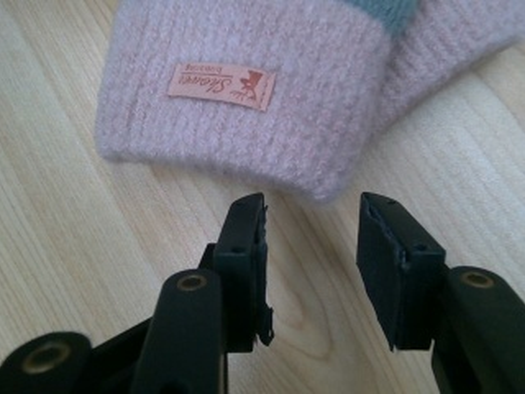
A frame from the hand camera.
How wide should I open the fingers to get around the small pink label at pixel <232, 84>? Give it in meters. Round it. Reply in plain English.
The real-world width of the small pink label at pixel <232, 84> is close to 0.01m.
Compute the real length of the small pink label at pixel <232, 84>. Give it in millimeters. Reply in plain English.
At its longest, the small pink label at pixel <232, 84> measures roughly 28mm.
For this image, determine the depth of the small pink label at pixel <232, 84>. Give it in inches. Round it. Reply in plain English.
The camera sees the small pink label at pixel <232, 84> at a depth of 4in.
